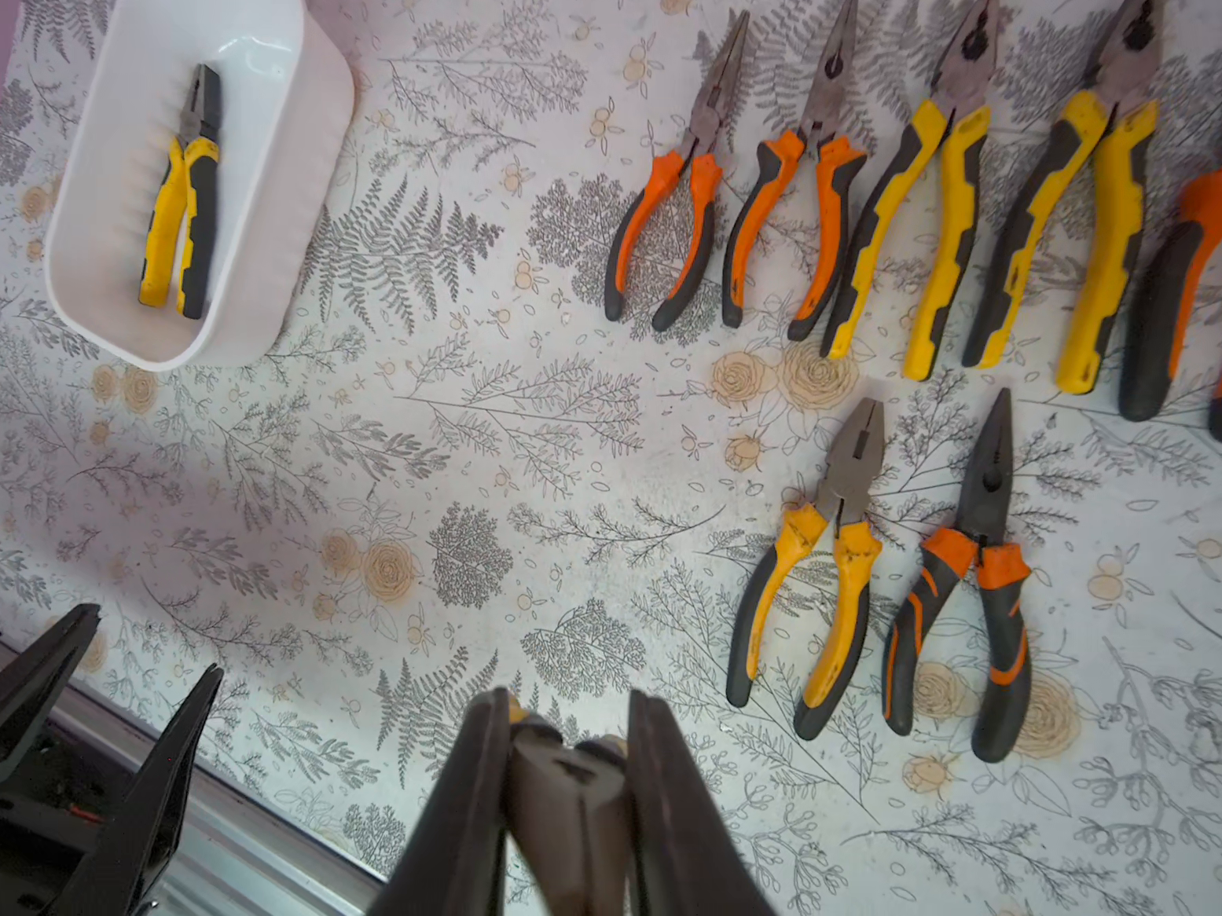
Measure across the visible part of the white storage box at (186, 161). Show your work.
Real size: about 16.9 cm
Edge pixels: (79, 126), (321, 205)
Size in pixels = sqrt((321 - 79)^2 + (205 - 126)^2) = 255 px
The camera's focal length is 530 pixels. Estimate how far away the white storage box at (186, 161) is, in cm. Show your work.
Distance from the camera = focal length * real size / size in pixels = 530 * 16.9 / 255 = 35.1 cm
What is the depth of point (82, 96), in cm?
45.6
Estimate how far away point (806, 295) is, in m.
0.275
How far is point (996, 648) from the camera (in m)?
0.246
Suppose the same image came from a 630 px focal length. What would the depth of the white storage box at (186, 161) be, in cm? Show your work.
Distance from the camera = focal length * real size / size in pixels = 630 * 16.9 / 255 = 41.8 cm
